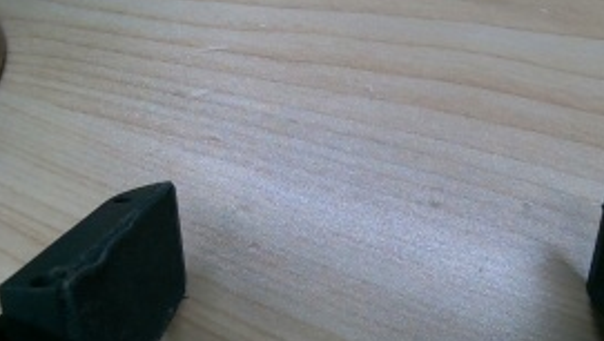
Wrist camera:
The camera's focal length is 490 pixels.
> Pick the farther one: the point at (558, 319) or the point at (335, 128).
the point at (335, 128)
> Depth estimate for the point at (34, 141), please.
0.122 meters
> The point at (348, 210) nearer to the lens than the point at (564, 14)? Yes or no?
yes
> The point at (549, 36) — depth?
0.126 meters
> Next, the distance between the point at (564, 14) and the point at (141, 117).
0.116 meters
